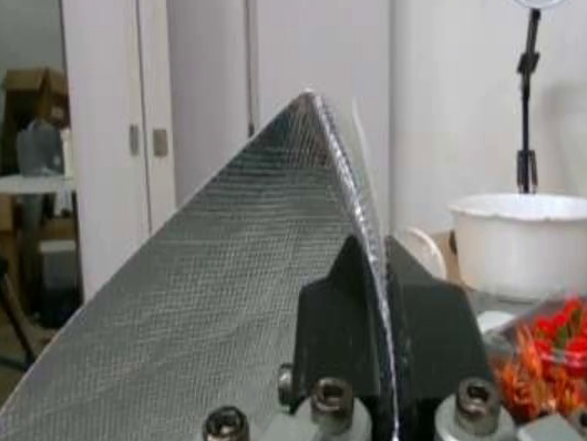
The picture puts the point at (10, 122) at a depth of 3.9 m.
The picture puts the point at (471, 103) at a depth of 1.3 m.
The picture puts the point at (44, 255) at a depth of 3.3 m.
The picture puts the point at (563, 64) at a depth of 1.0 m.
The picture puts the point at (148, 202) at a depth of 1.1 m.
